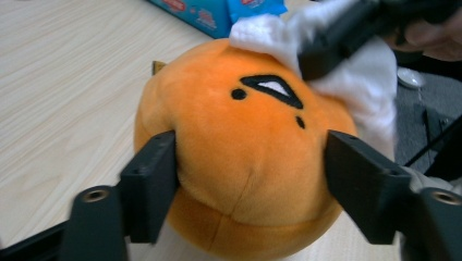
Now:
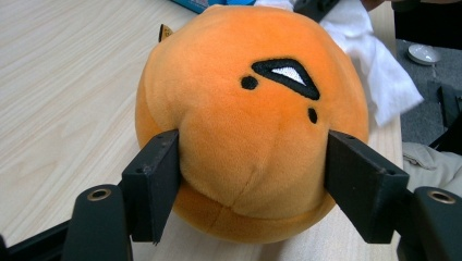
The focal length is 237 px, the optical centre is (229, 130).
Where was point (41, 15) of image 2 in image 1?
[48, 24]
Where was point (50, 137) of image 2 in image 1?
[55, 150]
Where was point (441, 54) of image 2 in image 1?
[426, 79]
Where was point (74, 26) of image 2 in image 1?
[81, 37]
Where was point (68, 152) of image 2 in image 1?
[72, 166]
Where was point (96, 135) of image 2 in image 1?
[101, 150]
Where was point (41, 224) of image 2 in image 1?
hidden
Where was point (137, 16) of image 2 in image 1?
[144, 31]
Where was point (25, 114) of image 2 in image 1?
[29, 125]
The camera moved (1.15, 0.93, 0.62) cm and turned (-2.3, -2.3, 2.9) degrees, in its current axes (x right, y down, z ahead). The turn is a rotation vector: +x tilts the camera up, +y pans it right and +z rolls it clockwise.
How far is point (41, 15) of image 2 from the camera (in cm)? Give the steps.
Match in image 1: (48, 24)
Lens distortion: small
Without the rotation = (48, 24) rotated by (2.3, 2.3, -2.9) degrees = (54, 25)
Shift in x = 54 - 41 = 13 px
Pixels from centre = 54 - 229 = -175 px
Depth = (focal length × move right - pixels from centre × move ahead) / shift = (237 × 1.15 - (-175) × 0.62) / 13 = (272.55 - (-108.5)) / 13 = 381.05 / 13 = 29.3 cm
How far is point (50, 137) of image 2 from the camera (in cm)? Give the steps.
Match in image 1: (55, 150)
Lens distortion: small
Without the rotation = (55, 150) rotated by (2.3, 2.3, -2.9) degrees = (71, 148)
Shift in x = 71 - 50 = 21 px
Pixels from centre = 71 - 229 = -158 px
Depth = (focal length × move right - pixels from centre × move ahead) / shift = (237 × 1.15 - (-158) × 0.62) / 21 = (272.55 - (-97.96)) / 21 = 370.51 / 21 = 17.6 cm
